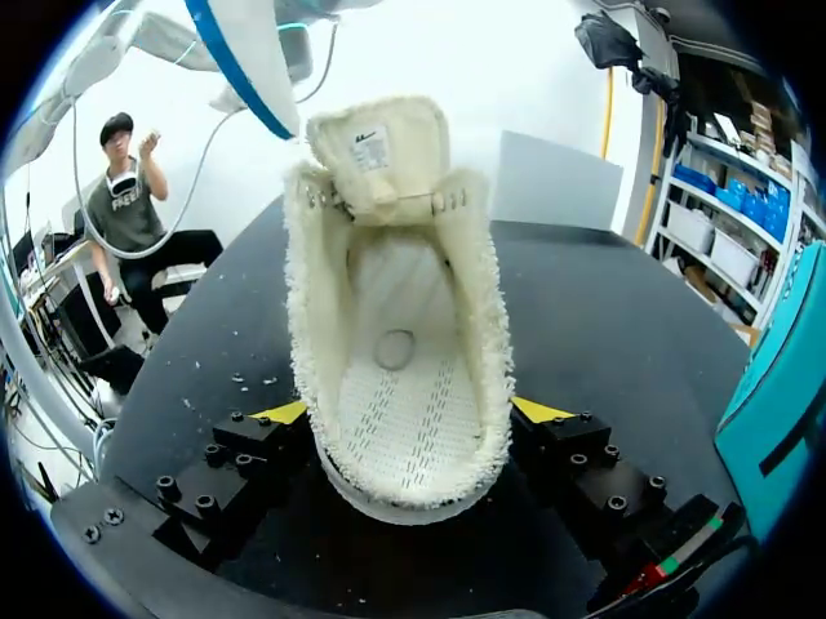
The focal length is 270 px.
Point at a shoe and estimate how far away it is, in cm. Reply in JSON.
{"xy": [402, 350], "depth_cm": 13.8}
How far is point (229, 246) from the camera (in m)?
0.287
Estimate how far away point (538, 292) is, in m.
0.221
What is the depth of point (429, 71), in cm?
108.3
